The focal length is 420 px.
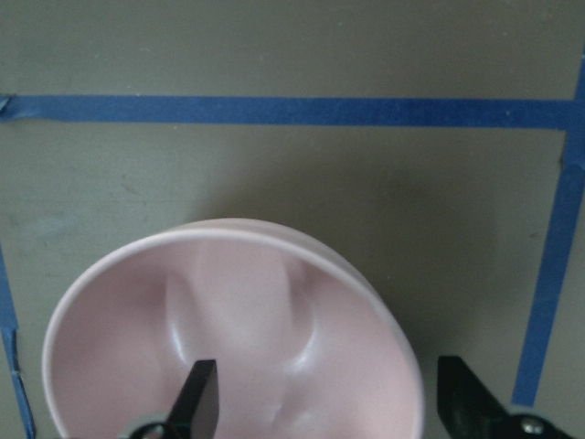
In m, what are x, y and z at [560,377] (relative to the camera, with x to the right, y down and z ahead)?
(0.114, 0.067, 0.180)

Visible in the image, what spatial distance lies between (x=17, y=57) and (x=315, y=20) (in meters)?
0.11

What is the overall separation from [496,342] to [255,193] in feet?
0.39

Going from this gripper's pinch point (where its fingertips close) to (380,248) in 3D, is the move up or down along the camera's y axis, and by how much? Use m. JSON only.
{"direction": "up", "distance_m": 0.047}

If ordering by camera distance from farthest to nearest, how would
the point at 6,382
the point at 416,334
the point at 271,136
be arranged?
the point at 6,382, the point at 416,334, the point at 271,136

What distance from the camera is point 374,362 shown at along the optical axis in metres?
0.15

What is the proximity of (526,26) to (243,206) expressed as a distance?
117 mm

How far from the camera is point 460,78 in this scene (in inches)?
5.76

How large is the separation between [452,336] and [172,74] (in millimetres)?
153

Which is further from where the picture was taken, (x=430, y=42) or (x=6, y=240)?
(x=6, y=240)

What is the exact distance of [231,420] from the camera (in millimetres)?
184

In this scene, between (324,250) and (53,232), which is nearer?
(324,250)

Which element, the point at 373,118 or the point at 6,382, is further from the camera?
the point at 6,382

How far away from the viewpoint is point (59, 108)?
0.16m

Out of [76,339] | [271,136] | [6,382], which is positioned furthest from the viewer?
[6,382]

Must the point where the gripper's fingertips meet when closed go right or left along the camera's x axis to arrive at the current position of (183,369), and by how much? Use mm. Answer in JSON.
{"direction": "left", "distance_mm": 60}

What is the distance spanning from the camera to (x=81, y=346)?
0.469 feet

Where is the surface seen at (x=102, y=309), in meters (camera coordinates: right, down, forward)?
(-0.066, 0.031, 0.146)

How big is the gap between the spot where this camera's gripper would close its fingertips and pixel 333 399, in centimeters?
2.0

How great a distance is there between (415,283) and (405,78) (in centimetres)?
8.0

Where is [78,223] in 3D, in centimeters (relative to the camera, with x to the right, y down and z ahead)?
(-9.1, 0.1, 17.8)

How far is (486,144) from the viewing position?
0.500ft

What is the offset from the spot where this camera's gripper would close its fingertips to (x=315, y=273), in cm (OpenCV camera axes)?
(-0.4, -3.7, 0.7)

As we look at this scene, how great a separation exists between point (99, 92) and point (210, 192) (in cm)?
5.6

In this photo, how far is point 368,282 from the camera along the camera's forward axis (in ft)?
0.57

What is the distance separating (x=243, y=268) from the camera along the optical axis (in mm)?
171

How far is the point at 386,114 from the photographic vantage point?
15.3 cm
